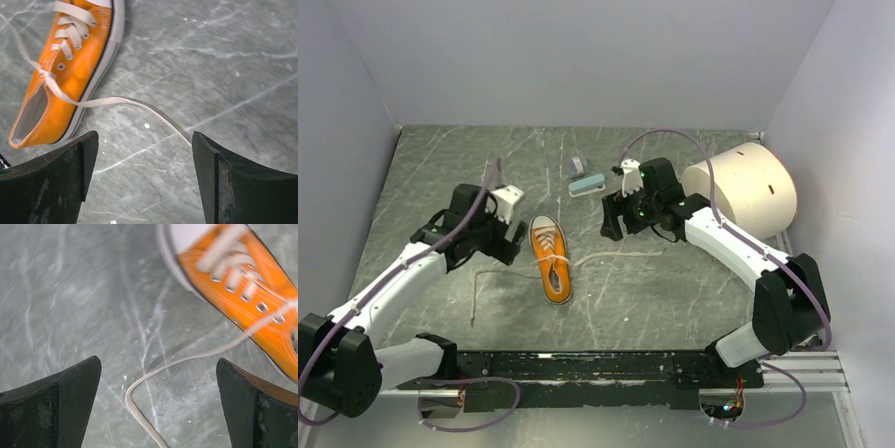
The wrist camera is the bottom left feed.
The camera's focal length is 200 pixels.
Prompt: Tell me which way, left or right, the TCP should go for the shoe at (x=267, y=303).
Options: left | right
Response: right

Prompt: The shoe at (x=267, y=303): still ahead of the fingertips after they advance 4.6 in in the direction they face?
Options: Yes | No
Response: No

